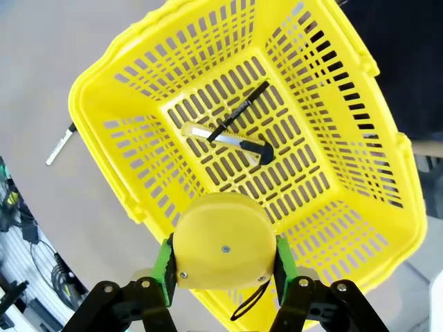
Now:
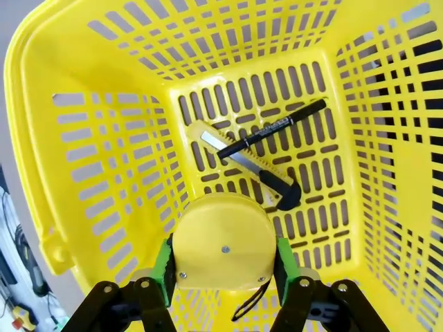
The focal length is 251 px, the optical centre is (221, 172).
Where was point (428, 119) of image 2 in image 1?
[327, 67]
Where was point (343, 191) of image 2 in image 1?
[303, 138]
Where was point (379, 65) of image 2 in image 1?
[291, 45]
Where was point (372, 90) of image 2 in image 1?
[293, 62]
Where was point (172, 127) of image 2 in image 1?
[170, 132]
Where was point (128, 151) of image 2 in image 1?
[152, 150]
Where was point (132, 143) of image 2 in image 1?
[152, 145]
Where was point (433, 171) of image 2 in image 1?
[345, 97]
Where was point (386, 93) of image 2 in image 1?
[301, 61]
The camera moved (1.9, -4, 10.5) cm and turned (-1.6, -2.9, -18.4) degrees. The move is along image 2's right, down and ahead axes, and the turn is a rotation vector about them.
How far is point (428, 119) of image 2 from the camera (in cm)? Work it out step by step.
In image 1: (327, 67)
Lens distortion: too large to triangulate
Depth ≈ 12.5 cm
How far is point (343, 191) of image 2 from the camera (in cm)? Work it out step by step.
In image 1: (303, 138)
Lens distortion: too large to triangulate
Depth ≈ 27.3 cm
